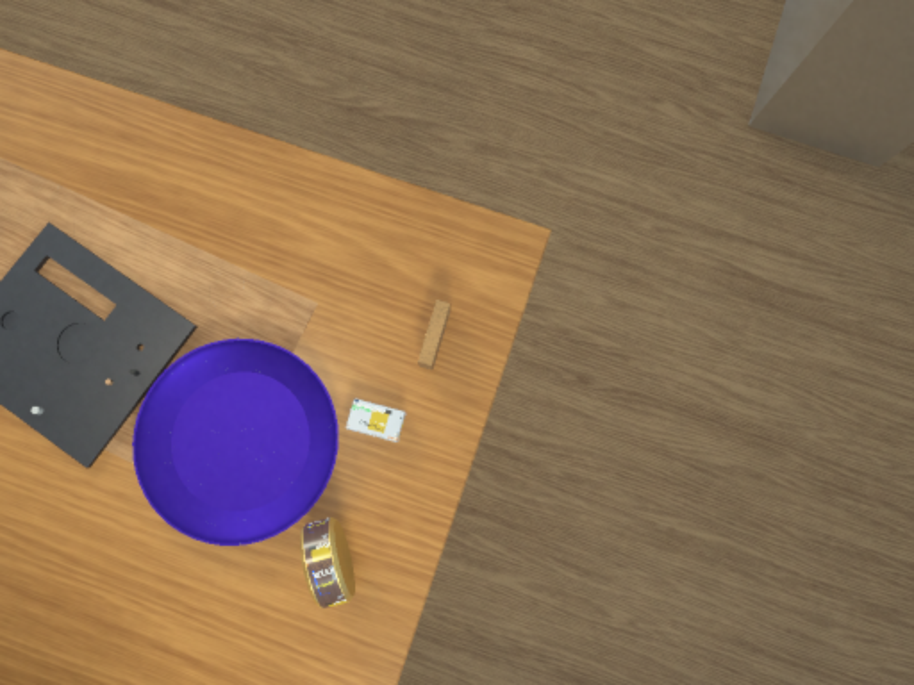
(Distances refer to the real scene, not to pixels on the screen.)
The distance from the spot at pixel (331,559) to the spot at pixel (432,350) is 24 cm.
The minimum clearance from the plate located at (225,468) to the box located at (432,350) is 10 cm.
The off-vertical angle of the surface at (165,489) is 63 degrees.
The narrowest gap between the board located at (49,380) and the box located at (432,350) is 25 cm.
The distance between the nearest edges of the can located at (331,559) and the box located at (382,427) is 9 cm.
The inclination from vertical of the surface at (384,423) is 90 degrees.
